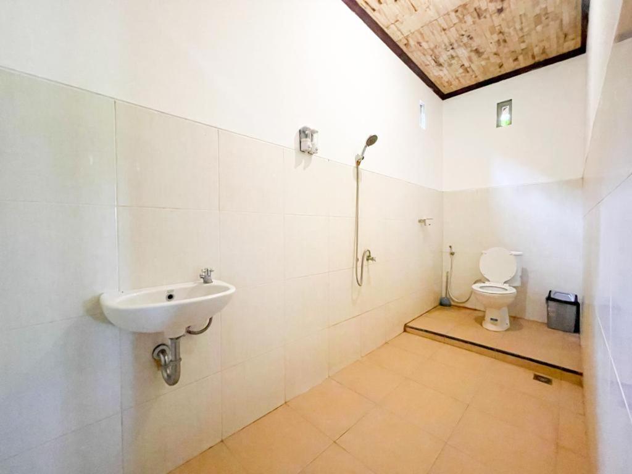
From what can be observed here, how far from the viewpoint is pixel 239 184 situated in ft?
4.49

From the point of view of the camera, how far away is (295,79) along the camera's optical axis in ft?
5.35

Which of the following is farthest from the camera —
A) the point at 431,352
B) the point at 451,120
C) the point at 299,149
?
the point at 451,120

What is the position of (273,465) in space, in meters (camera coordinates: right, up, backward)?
(-0.21, -1.11, -1.20)

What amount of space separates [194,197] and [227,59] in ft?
2.52

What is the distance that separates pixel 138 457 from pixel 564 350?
3086mm

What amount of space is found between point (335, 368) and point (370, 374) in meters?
0.28

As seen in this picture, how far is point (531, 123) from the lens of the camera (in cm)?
286

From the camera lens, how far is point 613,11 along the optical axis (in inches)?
30.8

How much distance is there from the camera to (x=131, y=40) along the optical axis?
1040mm

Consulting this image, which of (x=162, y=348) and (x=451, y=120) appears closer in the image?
(x=162, y=348)

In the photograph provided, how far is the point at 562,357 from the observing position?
78.5 inches

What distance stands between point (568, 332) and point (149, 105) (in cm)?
391

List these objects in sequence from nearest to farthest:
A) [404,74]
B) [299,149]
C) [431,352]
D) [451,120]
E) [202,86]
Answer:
[202,86], [299,149], [431,352], [404,74], [451,120]

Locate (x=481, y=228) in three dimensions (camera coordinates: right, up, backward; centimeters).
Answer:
(212, 11, -316)

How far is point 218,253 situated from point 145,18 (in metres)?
1.08

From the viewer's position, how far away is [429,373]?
1958 mm

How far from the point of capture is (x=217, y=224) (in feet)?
4.24

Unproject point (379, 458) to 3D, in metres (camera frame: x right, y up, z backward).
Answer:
(0.32, -1.11, -1.24)

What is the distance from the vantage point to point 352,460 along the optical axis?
48.4 inches

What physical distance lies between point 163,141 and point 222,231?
0.49m

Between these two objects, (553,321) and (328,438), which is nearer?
(328,438)
